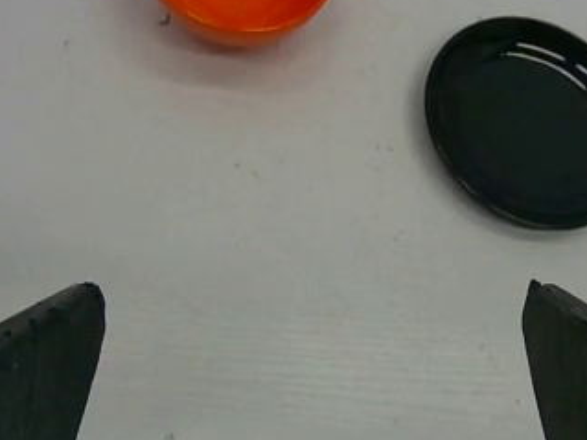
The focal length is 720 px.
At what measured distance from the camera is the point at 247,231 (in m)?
0.41

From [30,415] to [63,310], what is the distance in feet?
0.07

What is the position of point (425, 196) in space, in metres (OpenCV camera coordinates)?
(0.080, -0.014, 0.431)

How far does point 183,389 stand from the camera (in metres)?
0.37

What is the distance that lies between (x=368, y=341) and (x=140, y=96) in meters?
0.19

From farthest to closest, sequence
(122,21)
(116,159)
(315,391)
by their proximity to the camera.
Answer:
1. (122,21)
2. (116,159)
3. (315,391)

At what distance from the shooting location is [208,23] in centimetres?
38.6

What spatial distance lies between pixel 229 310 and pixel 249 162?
8.8cm

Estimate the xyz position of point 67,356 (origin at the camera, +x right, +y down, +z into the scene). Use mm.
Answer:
(-41, 25, 134)

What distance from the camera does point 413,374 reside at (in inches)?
15.43

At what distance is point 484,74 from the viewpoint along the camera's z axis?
45.5cm

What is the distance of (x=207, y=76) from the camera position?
43.5 cm

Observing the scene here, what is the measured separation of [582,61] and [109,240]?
1.056 ft

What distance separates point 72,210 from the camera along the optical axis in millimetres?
395

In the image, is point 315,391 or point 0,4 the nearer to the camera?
point 315,391

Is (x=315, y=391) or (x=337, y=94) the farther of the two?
(x=337, y=94)

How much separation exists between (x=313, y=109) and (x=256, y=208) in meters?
0.07

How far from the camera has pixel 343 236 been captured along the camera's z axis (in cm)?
41.3

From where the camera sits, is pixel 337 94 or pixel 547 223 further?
pixel 337 94

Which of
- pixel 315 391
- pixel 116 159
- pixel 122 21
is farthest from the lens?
pixel 122 21

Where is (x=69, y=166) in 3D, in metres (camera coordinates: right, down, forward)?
(-0.123, -0.029, 0.402)

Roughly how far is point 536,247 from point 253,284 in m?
0.17

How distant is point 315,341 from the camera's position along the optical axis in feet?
1.28
